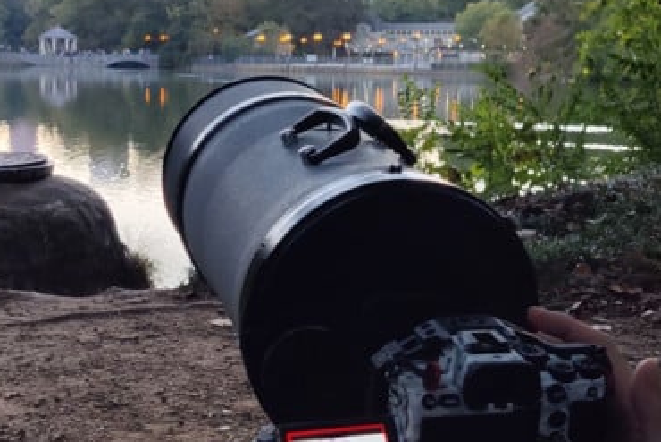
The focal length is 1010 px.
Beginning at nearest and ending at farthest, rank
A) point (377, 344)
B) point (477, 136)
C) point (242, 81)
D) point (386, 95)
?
point (377, 344) < point (242, 81) < point (477, 136) < point (386, 95)

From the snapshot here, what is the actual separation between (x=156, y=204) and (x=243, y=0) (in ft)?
79.9

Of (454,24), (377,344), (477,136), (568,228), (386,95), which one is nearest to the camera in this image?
(377,344)

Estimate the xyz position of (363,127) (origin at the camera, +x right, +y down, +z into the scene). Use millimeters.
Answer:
(63, -182, 1976)

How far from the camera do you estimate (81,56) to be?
6818cm

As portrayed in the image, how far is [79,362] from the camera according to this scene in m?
4.88

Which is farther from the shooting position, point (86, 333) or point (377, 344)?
point (86, 333)

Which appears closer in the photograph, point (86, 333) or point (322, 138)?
point (322, 138)

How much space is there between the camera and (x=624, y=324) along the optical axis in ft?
17.0

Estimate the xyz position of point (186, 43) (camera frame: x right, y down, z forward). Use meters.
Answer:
(-6.32, -7.76, 43.72)

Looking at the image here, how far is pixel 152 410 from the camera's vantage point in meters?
4.17

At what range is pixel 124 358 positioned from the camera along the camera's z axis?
16.2ft

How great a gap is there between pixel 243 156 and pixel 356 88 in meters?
26.3

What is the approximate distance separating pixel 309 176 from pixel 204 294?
4698 mm

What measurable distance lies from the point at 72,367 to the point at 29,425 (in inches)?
32.5

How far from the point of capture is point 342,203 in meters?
1.67

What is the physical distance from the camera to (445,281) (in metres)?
1.75

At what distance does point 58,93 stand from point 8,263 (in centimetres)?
4438

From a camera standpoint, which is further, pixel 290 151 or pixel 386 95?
pixel 386 95

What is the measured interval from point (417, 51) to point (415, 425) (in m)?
47.6

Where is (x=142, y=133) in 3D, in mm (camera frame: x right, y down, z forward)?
(-5791, -2687, 30645)

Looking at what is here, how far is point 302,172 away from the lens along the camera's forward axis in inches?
74.0

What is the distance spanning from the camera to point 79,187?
28.8ft
